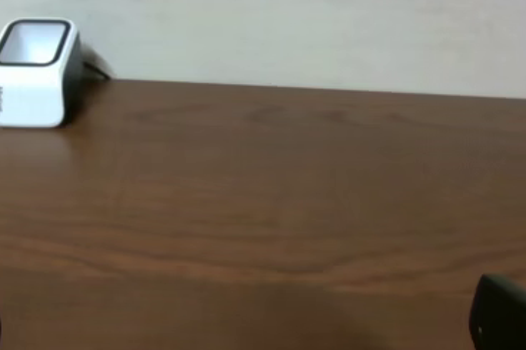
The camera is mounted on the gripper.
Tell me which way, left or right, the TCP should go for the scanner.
Looks like left.
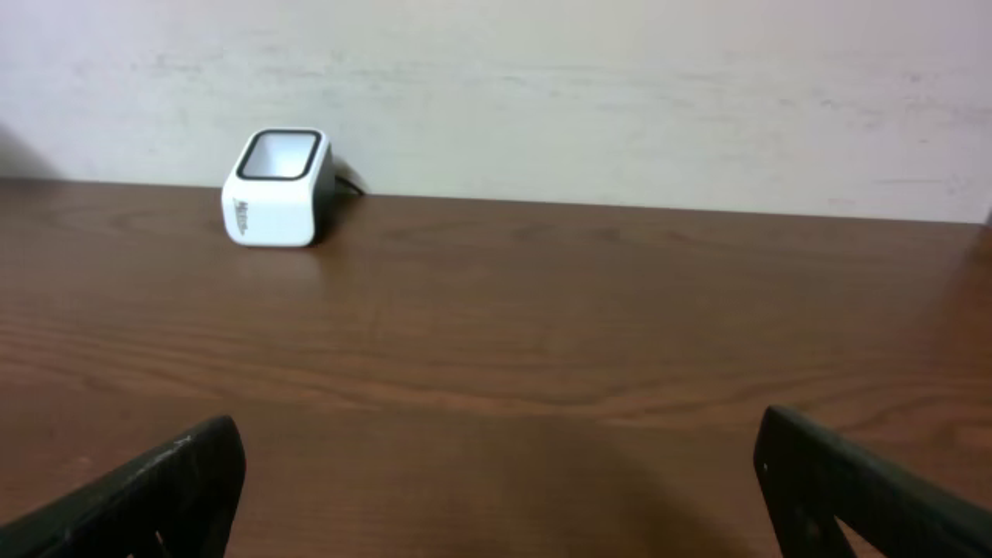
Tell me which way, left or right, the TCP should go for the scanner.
Looks like left.
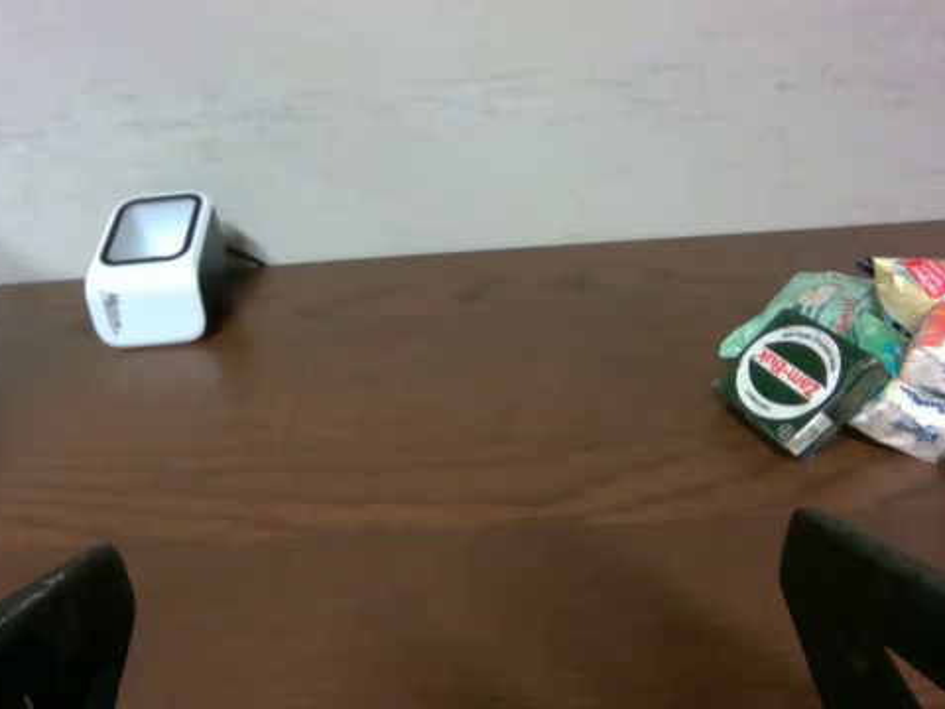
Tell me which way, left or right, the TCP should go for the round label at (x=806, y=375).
Looks like right.
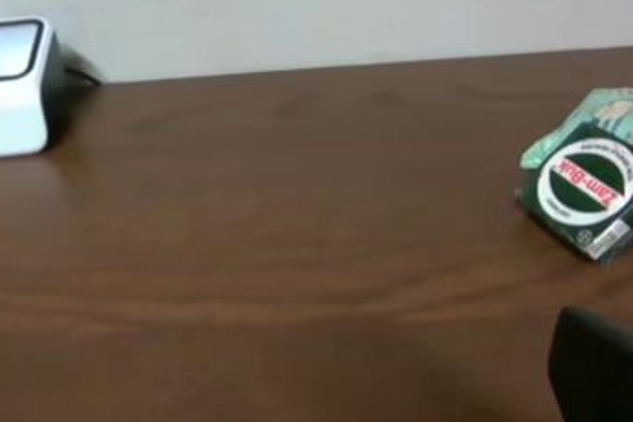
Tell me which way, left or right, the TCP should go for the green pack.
Looks like right.
